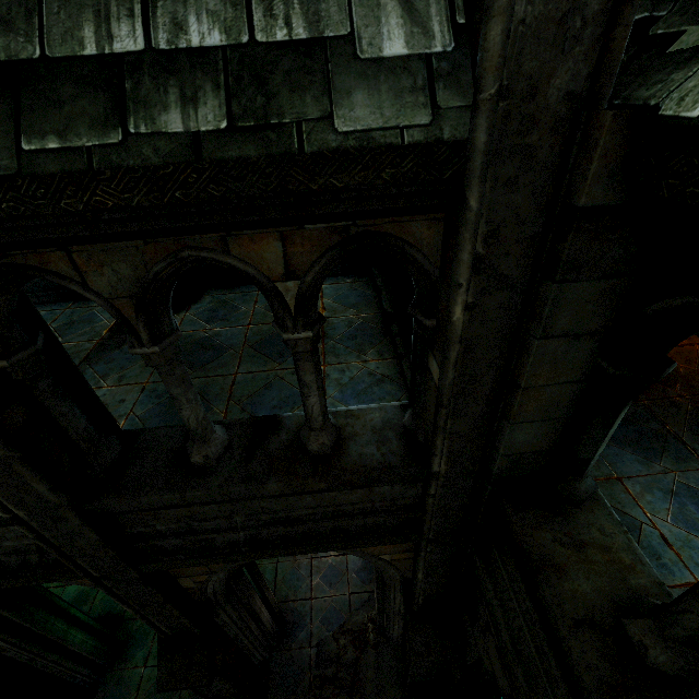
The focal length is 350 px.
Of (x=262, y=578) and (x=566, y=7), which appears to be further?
(x=262, y=578)

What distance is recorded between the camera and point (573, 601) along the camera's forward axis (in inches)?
82.0

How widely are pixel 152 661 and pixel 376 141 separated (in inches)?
379

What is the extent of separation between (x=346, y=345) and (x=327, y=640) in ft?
19.4

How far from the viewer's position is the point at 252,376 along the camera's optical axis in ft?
17.5

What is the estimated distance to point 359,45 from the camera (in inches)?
54.6

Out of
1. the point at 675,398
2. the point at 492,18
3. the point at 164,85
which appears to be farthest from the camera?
the point at 675,398

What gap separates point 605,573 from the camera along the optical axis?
218 centimetres

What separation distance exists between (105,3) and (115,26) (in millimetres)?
107

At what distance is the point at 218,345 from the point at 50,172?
191 inches

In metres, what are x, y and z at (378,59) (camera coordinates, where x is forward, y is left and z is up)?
(1.38, -0.11, 1.15)

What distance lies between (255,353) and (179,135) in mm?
4616

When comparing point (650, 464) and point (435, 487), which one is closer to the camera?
point (435, 487)

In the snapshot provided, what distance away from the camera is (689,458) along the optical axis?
3.75 metres

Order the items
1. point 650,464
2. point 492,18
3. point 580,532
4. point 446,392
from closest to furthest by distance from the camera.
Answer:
point 492,18 < point 446,392 < point 580,532 < point 650,464

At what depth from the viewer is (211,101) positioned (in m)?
1.37

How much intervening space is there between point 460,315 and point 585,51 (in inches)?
42.2

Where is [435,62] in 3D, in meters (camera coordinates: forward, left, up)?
(1.39, -0.34, 1.14)

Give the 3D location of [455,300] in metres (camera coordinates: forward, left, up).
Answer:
(1.76, -0.54, 0.24)

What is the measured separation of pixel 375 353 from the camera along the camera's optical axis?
5.59m

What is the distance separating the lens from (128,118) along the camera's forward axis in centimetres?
136

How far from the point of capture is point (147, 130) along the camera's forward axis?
1359 millimetres

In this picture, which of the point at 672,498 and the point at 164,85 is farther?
the point at 672,498
